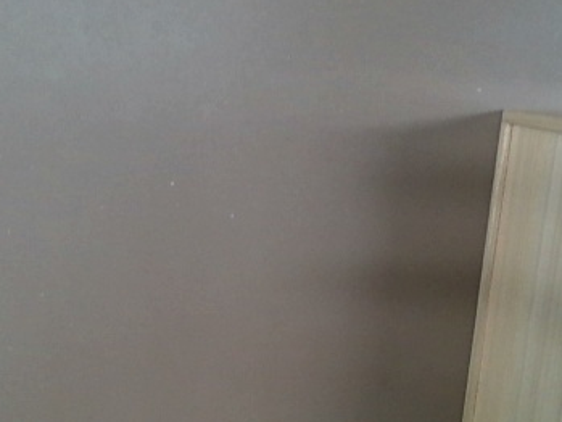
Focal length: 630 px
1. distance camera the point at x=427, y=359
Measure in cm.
64.2 centimetres or so.
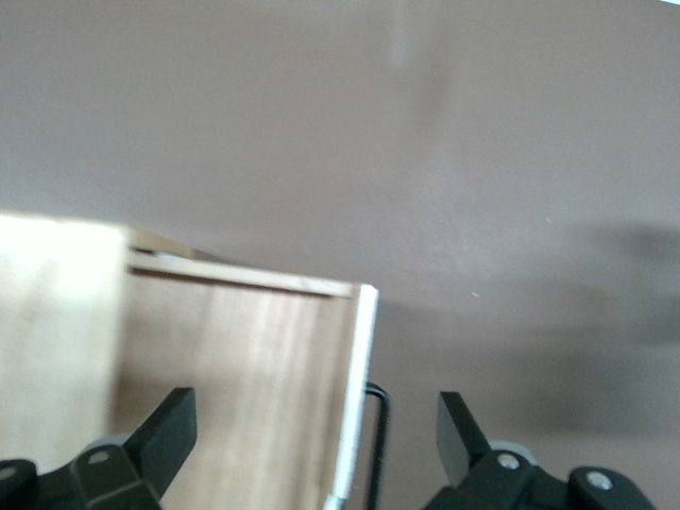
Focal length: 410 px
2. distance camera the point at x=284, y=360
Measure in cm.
27.0 centimetres or so.
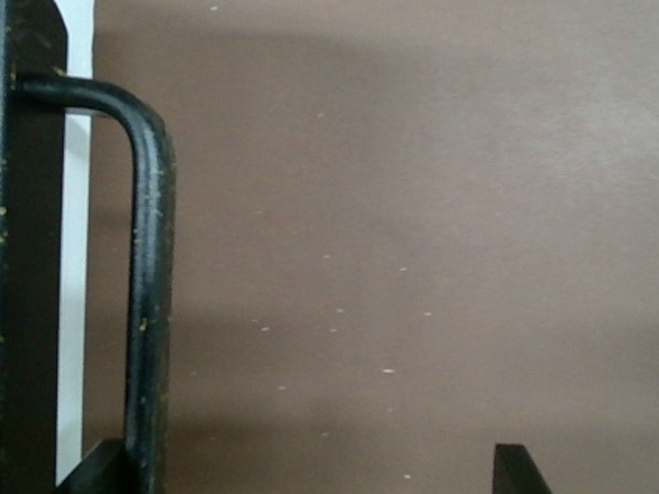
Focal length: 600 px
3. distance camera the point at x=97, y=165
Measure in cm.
30.2 centimetres or so.
